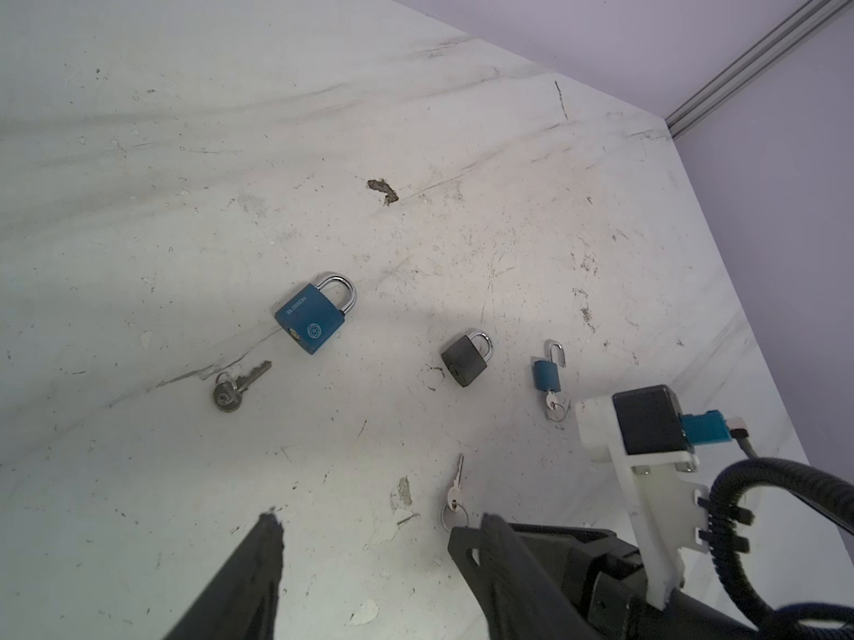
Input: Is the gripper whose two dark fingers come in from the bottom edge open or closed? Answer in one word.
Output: Open
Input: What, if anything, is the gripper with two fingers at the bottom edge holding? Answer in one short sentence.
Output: It is not holding anything.
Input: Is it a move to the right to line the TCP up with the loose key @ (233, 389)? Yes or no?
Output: No
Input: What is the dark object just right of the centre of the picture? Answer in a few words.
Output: a black padlock
